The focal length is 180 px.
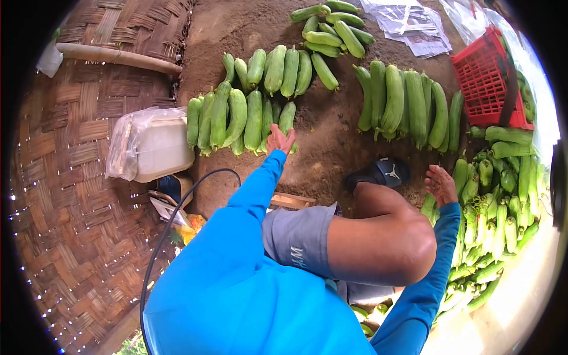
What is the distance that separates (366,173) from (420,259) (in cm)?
42.1

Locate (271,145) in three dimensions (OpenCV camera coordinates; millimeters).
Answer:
(-54, -127, 565)

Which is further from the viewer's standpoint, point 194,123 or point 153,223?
point 153,223

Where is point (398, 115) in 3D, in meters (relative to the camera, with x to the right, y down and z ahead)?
(0.329, -0.208, 0.440)

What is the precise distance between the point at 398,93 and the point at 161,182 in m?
1.19

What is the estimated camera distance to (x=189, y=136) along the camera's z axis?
0.69m

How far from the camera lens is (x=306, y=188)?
2.381 ft

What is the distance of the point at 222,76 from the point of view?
0.73 m

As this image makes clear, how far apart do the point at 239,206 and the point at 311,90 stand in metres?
0.52

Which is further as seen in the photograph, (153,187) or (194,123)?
(153,187)

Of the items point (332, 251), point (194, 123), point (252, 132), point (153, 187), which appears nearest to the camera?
point (332, 251)

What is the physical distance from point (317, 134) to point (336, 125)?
0.256ft

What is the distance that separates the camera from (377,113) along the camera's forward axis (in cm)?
49.9

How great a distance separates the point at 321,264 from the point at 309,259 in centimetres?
2.5

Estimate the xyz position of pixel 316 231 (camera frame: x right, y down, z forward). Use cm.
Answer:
(5.1, 8.1, 31.0)

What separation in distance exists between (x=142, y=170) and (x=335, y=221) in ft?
2.41

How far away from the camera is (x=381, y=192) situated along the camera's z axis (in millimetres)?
314

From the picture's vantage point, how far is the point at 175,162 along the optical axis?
723 mm

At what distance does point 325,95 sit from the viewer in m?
0.61

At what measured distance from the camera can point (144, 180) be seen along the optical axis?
590mm

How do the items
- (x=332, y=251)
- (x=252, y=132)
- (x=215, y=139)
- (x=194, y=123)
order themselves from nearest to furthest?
(x=332, y=251)
(x=215, y=139)
(x=252, y=132)
(x=194, y=123)

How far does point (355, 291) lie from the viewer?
0.38m
